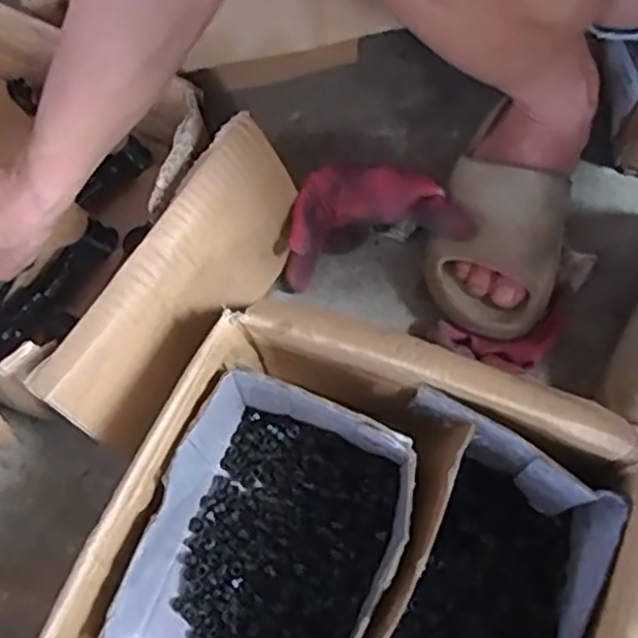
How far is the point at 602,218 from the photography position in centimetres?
63.3

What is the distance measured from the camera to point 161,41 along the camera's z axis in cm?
43.0

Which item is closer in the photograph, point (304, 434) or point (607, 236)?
point (304, 434)

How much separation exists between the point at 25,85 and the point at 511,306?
0.512 meters

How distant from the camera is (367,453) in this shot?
51.6cm

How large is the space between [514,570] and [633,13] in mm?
386

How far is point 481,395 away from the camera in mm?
433

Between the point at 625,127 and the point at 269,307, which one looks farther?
the point at 625,127

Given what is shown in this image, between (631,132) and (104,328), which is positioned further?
(631,132)

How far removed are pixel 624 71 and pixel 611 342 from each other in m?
0.240

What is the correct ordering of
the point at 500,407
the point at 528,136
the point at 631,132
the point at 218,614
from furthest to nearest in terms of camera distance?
the point at 631,132, the point at 528,136, the point at 218,614, the point at 500,407

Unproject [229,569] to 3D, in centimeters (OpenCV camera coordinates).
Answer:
(-6.5, 18.2, 50.0)

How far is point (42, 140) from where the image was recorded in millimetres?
472

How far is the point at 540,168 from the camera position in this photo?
552mm

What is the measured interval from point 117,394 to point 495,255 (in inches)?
12.44

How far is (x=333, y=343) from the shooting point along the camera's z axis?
0.447 meters

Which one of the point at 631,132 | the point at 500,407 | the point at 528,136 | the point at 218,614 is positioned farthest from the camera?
the point at 631,132

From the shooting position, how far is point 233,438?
542mm

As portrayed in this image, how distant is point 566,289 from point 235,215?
296 millimetres

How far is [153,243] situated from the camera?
1.599 feet

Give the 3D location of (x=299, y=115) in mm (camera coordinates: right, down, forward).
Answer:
(-19, -210, 696)

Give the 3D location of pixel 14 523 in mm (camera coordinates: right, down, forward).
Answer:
(-238, 161, 544)

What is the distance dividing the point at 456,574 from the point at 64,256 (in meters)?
0.422
